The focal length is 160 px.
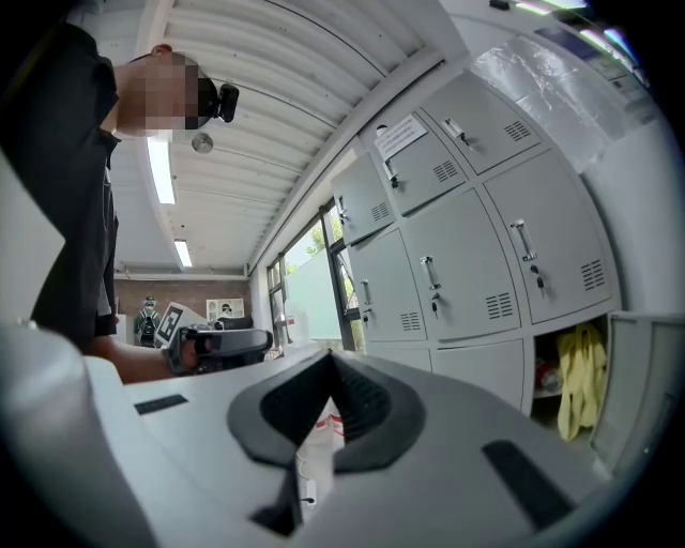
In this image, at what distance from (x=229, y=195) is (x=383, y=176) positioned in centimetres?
226.6

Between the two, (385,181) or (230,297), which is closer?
(385,181)

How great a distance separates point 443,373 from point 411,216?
54.3 cm

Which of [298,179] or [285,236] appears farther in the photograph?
[285,236]

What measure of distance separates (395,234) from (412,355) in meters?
0.46

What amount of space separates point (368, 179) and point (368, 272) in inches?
16.88

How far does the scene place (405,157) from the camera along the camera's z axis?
1.745ft

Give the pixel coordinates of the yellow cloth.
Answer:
(580,381)

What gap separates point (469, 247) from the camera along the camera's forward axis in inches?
15.39

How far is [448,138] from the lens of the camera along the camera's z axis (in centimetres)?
39.7

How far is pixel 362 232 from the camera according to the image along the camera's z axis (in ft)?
2.28

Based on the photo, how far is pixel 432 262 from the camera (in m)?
0.48

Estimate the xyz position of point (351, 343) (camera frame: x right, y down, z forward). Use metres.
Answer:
(0.184, 0.817, 1.778)

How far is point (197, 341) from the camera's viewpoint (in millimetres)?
158

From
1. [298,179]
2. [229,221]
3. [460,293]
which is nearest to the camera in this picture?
[460,293]

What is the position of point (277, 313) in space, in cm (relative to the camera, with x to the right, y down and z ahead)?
(-136.3, 95.6, 363.0)

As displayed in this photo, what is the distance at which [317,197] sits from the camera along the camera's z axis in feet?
6.72

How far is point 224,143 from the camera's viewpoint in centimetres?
122.5
